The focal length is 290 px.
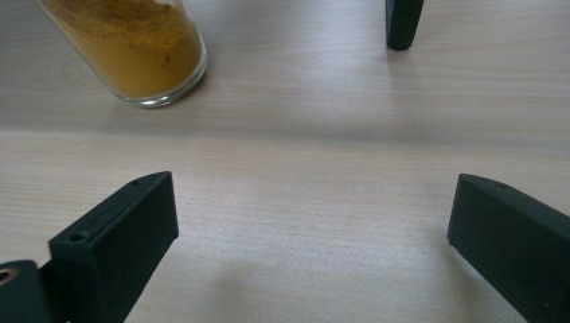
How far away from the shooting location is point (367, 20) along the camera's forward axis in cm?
22.8

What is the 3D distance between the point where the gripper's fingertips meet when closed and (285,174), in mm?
55

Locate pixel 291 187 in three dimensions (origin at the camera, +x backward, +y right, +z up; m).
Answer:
(-0.161, 0.004, -0.015)

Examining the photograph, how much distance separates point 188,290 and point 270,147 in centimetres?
8.9

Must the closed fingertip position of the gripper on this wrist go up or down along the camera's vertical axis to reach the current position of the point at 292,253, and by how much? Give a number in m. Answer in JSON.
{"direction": "down", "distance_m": 0.038}

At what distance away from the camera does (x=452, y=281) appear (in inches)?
4.89

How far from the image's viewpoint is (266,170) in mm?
170

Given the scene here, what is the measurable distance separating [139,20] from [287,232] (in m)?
0.144

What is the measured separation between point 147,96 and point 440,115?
7.52 inches

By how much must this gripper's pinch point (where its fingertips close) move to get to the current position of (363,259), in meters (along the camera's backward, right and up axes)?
(-0.023, 0.028, -0.039)

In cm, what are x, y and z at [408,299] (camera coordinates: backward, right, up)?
(-12.3, 5.2, -5.9)

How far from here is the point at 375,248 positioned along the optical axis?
0.449 ft

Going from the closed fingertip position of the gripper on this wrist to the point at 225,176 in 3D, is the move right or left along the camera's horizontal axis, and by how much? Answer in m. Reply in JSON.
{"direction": "left", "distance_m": 0.044}

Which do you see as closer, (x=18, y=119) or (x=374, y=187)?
(x=374, y=187)

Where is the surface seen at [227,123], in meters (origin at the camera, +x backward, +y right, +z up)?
(-0.195, -0.038, 0.025)

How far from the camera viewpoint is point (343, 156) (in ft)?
0.548

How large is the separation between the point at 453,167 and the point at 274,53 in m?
0.148

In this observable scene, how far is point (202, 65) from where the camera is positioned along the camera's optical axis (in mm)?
214

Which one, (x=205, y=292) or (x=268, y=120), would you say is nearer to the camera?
(x=205, y=292)

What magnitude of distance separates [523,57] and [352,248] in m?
0.169

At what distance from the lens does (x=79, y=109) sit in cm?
22.7

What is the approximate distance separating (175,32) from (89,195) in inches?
4.52

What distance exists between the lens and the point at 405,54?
8.03 inches

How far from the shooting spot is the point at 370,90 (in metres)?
0.190

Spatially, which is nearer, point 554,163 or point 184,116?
point 554,163
